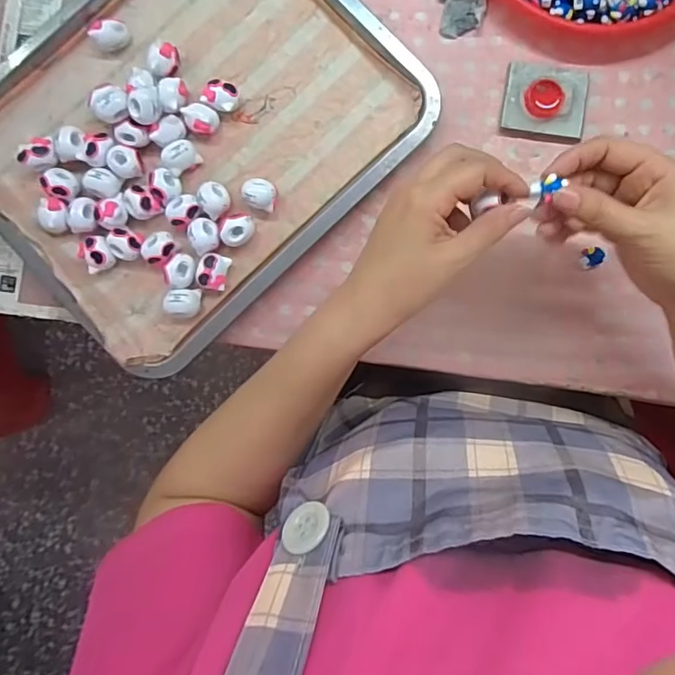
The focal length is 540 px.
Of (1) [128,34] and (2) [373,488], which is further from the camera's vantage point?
(1) [128,34]

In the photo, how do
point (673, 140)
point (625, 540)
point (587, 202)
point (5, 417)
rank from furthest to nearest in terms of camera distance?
point (5, 417), point (673, 140), point (587, 202), point (625, 540)

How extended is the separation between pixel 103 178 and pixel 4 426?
3.248 ft

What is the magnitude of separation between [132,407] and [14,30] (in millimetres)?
895

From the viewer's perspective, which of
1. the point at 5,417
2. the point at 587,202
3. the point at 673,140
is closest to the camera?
the point at 587,202

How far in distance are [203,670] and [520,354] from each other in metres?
0.272

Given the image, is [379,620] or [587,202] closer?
[379,620]

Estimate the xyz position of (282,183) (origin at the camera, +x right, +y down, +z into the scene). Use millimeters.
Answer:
(-40, -121, 406)

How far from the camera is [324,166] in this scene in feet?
1.320

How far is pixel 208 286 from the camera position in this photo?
0.408 metres

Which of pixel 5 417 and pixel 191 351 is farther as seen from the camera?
pixel 5 417

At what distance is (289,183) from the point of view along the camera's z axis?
15.98 inches

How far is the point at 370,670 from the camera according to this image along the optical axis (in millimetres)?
219

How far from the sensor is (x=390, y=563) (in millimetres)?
250

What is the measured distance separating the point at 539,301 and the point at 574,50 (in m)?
0.192

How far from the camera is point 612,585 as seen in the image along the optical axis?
0.228 meters

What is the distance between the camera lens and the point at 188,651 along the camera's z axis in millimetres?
253

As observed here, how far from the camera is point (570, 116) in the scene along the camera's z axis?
0.355m

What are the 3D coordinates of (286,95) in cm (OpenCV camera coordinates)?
(-3.7, -18.9, 39.6)

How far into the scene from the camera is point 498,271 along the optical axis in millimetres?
387

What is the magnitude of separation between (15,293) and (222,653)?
0.334 m

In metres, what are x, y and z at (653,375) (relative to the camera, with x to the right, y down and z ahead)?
(0.237, 0.027, 0.380)

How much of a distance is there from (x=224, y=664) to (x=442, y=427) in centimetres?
14.8
